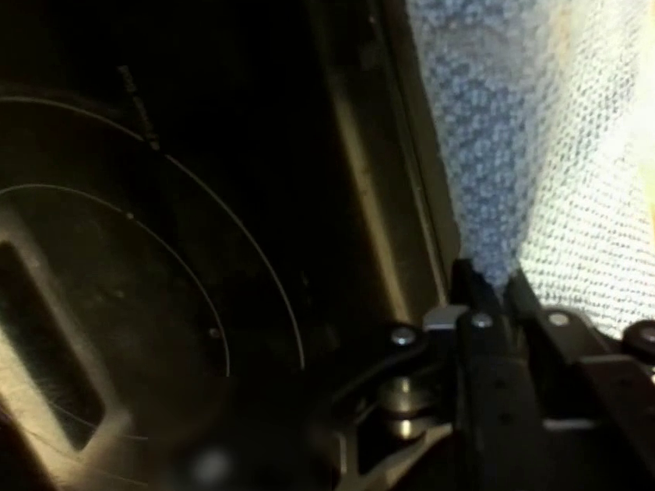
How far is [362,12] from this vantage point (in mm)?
192

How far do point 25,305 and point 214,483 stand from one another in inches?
9.84

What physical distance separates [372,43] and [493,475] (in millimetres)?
158

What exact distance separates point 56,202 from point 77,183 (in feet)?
0.05

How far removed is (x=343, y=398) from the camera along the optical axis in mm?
101

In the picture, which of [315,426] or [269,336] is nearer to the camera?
[315,426]

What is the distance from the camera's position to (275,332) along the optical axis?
0.876ft

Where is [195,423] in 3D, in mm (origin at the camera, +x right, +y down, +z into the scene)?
(-69, 95, 312)

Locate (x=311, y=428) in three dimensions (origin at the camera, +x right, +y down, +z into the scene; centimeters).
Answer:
(-0.2, 3.0, 9.5)

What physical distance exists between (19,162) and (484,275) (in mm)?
206

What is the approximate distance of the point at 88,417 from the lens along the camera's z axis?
0.33 m

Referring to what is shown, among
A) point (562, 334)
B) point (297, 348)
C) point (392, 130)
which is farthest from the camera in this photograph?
point (297, 348)

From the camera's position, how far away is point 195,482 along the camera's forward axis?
0.09 metres

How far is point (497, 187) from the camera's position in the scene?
144 mm

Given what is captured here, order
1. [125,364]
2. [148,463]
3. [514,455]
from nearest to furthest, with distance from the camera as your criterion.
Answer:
[514,455], [125,364], [148,463]

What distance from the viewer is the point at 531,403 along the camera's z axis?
0.09 metres

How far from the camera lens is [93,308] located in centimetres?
28.9

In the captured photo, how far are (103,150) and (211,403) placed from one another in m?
0.14

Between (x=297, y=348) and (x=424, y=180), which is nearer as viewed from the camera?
(x=424, y=180)

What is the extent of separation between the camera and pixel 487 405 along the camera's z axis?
9.0 centimetres

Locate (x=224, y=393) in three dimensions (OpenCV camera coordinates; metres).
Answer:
(-0.051, 0.075, 0.296)

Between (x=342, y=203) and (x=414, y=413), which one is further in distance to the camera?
(x=342, y=203)

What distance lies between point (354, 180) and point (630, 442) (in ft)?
0.50
